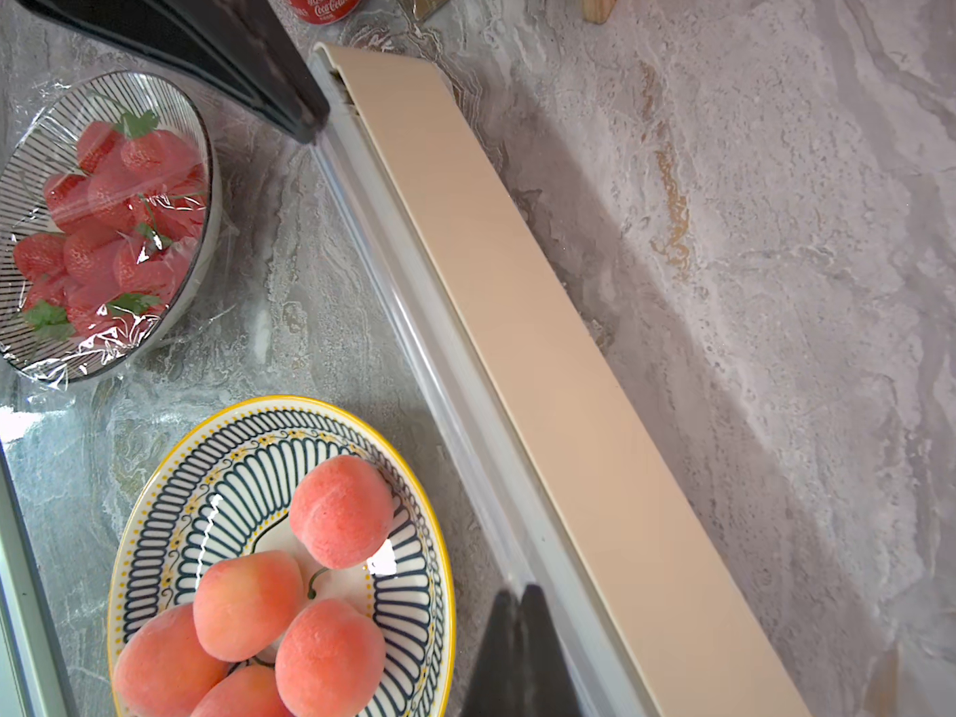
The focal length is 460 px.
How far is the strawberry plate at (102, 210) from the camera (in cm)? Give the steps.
Physical span ≈ 19.9 cm
Opposite edges: (26, 375), (174, 86)
Span in the image = √((174 - 26)² + (375 - 86)²) = 325 px
Distance = focal length × physical span / span in the image = 460 × 19.9 / 325 = 28.2 cm
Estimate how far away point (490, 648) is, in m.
0.076
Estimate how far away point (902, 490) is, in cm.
20.3
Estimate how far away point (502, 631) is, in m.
0.081
